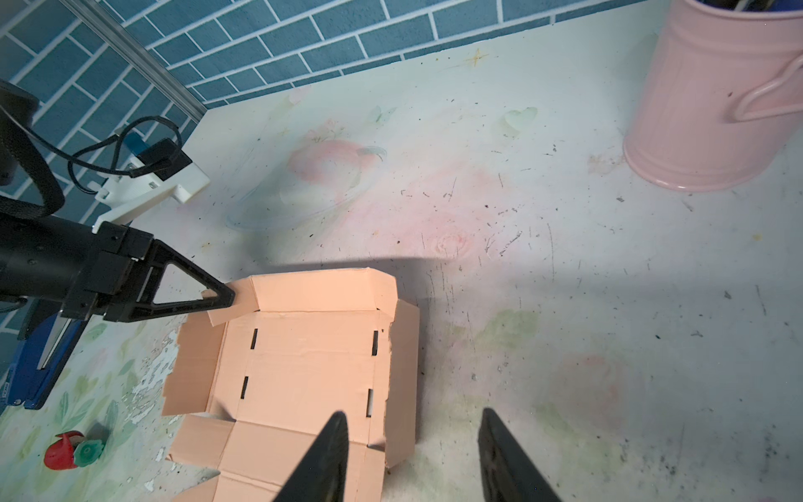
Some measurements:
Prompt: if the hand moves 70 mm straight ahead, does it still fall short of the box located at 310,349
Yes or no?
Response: yes

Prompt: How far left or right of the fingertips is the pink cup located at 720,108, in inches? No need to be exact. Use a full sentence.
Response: Relative to the jaws, the side-to-side position of the pink cup located at 720,108 is 7 in right.

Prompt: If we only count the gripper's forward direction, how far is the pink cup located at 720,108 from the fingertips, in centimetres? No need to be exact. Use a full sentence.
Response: Along where the gripper points, the separation between its tips and the pink cup located at 720,108 is 12 cm.

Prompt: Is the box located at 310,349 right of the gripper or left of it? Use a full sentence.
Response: To line up with the box located at 310,349, the gripper must shift left.

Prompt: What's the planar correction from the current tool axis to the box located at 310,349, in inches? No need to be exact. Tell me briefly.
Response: You'd move 4 in left and 4 in down.

